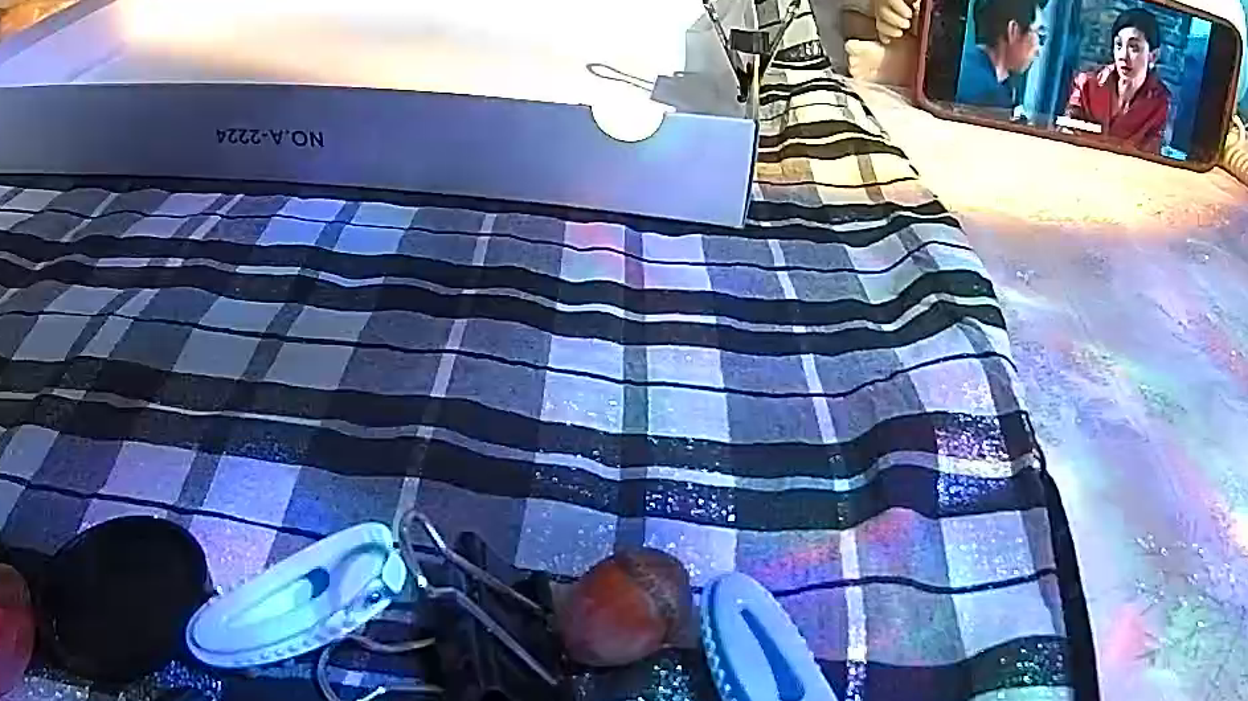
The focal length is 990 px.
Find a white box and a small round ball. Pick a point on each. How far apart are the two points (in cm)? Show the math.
White box: pixel (503, 65), depth: about 38.9 cm
Small round ball: pixel (629, 609), depth: about 16.0 cm
Gap across the image: about 19.5 cm
Depth gap = 38.9 - 16.0 = 22.9 cm
Straight-line distance = sqrt(gap across the image^2 + depth gap^2) = sqrt(19.5^2 + 22.9^2) = 30.1 cm
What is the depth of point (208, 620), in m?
0.159
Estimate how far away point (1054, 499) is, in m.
0.191
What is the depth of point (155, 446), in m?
0.201
